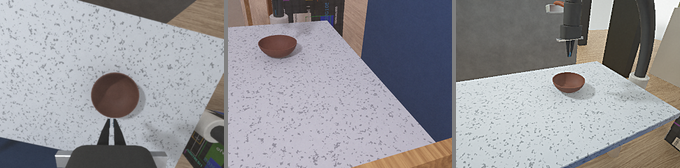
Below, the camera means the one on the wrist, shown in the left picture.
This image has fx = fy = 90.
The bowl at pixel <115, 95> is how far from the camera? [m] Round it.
0.29 m

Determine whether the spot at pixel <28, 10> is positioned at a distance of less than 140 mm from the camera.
no

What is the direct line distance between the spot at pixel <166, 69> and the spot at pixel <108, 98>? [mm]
204 mm

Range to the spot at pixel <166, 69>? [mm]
272 mm

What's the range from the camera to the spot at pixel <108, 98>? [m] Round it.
0.29 m

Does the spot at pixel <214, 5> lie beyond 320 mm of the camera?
yes

